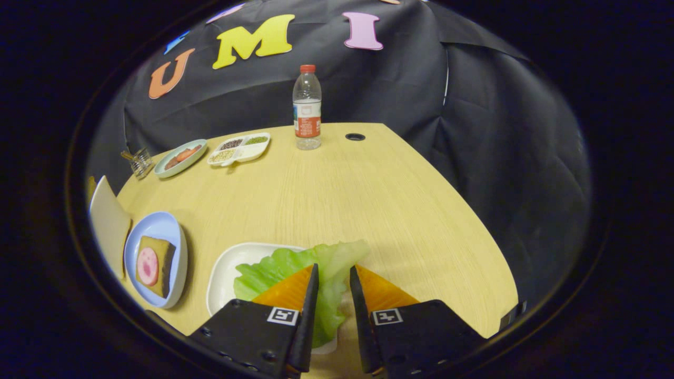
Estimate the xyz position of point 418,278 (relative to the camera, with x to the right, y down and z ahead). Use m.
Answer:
(0.089, 0.113, 0.159)

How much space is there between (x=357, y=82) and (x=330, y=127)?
300 millimetres

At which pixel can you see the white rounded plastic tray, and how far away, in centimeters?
[224,271], 14.4 centimeters

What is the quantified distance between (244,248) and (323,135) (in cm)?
42.4

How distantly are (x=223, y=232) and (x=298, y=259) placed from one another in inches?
5.58

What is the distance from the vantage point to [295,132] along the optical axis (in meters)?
0.376

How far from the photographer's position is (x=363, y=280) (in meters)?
0.112

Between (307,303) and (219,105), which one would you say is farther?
(219,105)

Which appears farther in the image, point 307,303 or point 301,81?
point 301,81

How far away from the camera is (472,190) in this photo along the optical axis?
0.593 m

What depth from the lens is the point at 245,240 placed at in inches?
7.66

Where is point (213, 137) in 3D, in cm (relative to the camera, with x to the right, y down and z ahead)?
(-58.6, -29.9, 56.2)

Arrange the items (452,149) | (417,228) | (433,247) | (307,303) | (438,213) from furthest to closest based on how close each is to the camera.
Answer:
1. (452,149)
2. (438,213)
3. (417,228)
4. (433,247)
5. (307,303)

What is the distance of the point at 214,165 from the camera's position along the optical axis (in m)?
0.325

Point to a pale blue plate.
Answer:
(158,223)

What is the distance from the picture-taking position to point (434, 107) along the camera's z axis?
2.084ft

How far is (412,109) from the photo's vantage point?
0.663 m

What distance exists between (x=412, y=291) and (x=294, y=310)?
5.62 inches

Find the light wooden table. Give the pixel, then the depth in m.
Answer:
(342, 195), 0.274 m

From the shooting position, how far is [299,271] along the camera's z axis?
0.127m
